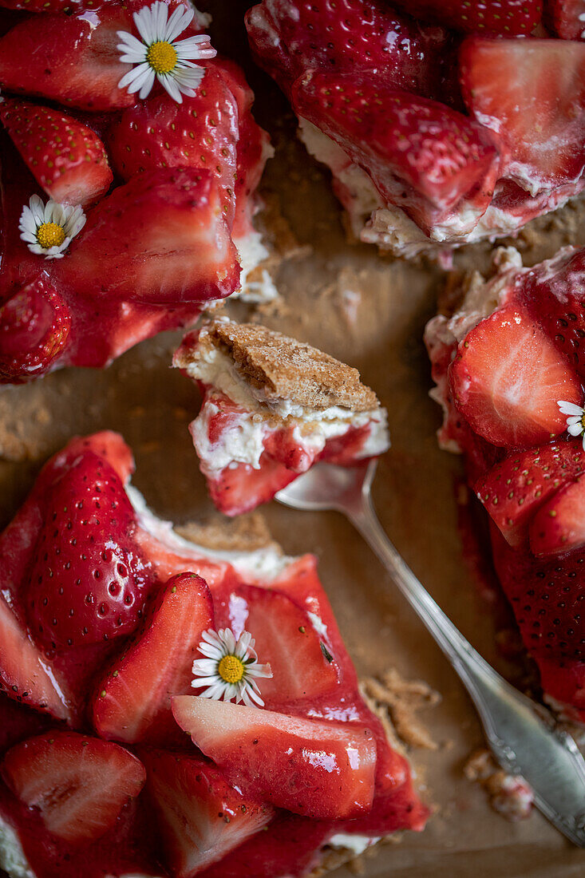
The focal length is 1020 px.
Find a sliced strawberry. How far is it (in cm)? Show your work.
Location: (285, 755)
Opposite edges: (174, 714), (373, 789)
Size in the image = √((373 - 174)² + (789 - 714)²) = 213 px
True size ≈ 4.2 cm
Distance from the camera = focal length · true size / size in the image = 1020 · 4.2 / 213 = 20.1 cm
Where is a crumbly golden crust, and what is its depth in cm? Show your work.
Location: (289, 367)
Opposite edges: (203, 330), (378, 405)
Size in the image = √((378 - 203)² + (405 - 330)²) = 190 px
True size ≈ 3.9 cm
Distance from the camera = focal length · true size / size in the image = 1020 · 3.9 / 190 = 20.9 cm
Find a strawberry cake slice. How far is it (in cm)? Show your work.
Location: (273, 411)
Opposite edges: (173, 363), (385, 449)
Size in the image = √((385 - 173)² + (449 - 363)²) = 229 px
True size ≈ 4.8 cm
Distance from the camera = focal length · true size / size in the image = 1020 · 4.8 / 229 = 21.4 cm
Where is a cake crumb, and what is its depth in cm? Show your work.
Location: (401, 707)
Opposite edges: (374, 677), (435, 749)
Size in the image = √((435 - 374)² + (749 - 677)²) = 94 px
True size ≈ 2.2 cm
Distance from the camera = focal length · true size / size in the image = 1020 · 2.2 / 94 = 23.9 cm
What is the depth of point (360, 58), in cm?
20.3
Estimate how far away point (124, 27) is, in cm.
20.1
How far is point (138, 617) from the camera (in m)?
0.208
